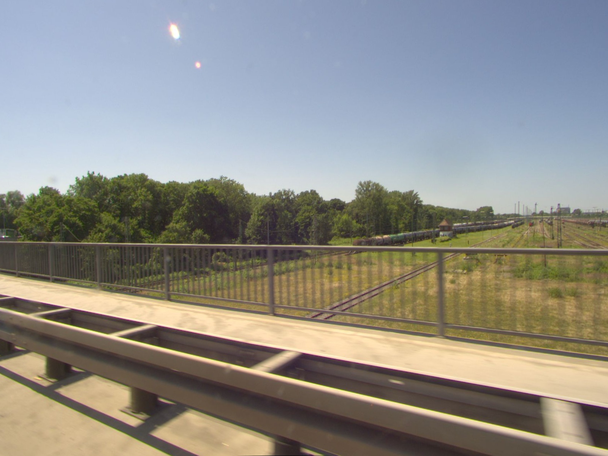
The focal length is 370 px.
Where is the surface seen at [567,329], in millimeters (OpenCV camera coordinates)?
(22811, 8451, 33590)

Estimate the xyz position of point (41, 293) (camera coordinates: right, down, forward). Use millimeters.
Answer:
(-5597, 1351, 7637)

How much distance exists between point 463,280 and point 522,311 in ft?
65.4

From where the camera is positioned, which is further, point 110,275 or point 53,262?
point 53,262

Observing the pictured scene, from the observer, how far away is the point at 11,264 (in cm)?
1092

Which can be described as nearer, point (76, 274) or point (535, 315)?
point (76, 274)

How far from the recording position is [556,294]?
46.3 metres

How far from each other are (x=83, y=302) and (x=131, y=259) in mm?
1132

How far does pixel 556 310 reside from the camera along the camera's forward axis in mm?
40435

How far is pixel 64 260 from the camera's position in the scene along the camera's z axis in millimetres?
8887

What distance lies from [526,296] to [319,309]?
1025 inches

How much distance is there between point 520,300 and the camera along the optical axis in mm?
45483

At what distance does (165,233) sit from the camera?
77458 mm

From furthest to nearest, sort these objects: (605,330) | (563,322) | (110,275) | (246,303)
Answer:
(246,303)
(563,322)
(605,330)
(110,275)

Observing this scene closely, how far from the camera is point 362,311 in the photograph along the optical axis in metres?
40.8

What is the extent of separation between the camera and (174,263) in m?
6.66

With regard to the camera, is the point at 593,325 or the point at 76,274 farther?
the point at 593,325

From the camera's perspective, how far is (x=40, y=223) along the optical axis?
7010cm

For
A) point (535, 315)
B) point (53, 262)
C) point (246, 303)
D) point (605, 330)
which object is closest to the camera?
point (53, 262)

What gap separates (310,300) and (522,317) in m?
22.4

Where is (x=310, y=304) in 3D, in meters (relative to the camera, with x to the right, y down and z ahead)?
(0.74, 8.82, 44.80)

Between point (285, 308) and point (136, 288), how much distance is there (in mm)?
36094

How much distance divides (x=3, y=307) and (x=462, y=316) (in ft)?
130
